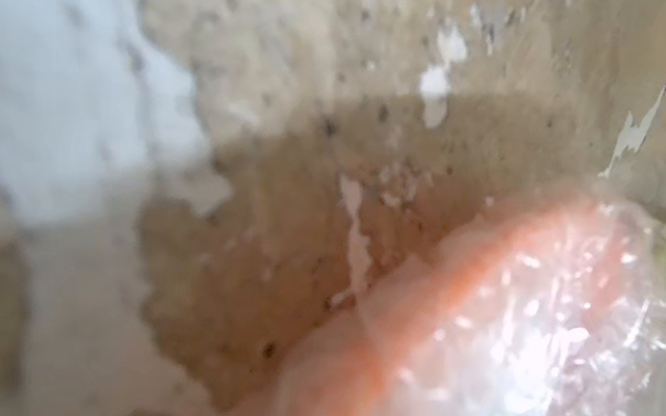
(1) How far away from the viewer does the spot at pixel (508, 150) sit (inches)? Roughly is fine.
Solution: 3 in, roughly.
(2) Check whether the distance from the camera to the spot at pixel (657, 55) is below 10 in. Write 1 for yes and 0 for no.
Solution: 1
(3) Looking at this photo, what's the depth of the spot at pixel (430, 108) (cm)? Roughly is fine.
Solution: I'd estimate 7 cm.
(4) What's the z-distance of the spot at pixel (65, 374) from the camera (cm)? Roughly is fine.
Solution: Close to 5 cm.
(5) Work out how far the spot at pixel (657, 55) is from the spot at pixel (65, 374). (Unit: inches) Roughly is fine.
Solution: My estimate is 7 in.
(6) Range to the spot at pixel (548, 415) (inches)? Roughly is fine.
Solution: Roughly 3 in from the viewpoint.
